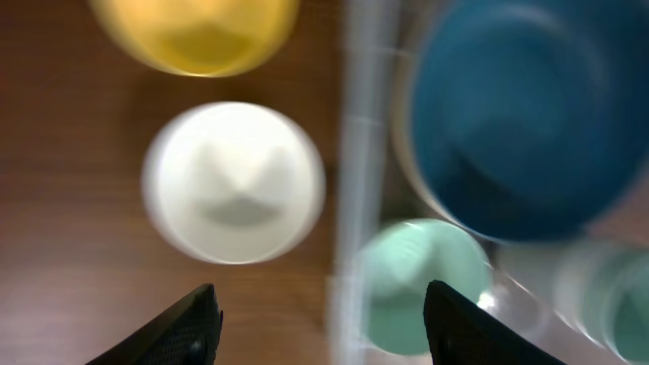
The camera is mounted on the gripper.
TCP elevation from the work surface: 20 cm.
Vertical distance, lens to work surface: 29 cm.
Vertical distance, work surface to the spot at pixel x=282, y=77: 0 cm.
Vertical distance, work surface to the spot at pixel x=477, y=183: 3 cm.
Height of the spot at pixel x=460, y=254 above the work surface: 3 cm.
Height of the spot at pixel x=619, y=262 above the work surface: 11 cm.
